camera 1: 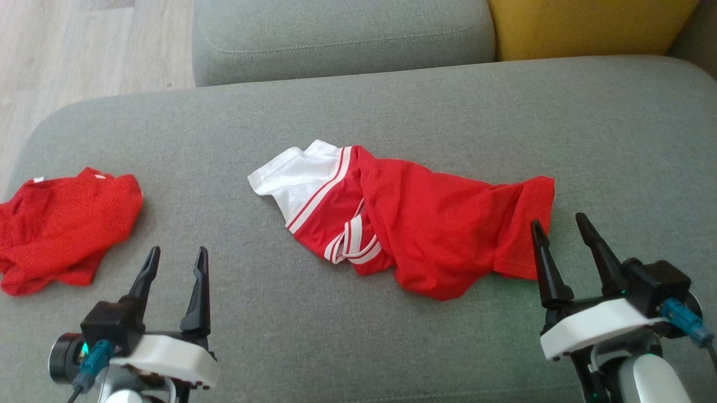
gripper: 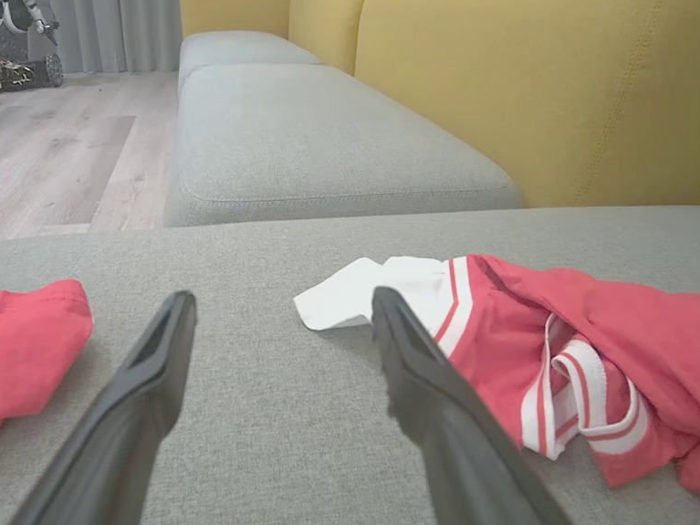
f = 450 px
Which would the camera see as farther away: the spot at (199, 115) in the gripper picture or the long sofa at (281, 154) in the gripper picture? spot at (199, 115) in the gripper picture
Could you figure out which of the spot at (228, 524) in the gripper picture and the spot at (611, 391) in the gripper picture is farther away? spot at (611, 391) in the gripper picture
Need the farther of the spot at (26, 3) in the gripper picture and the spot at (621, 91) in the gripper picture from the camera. spot at (26, 3) in the gripper picture
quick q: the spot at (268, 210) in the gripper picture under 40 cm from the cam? nope
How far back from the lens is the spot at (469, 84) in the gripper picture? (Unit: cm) 93.8
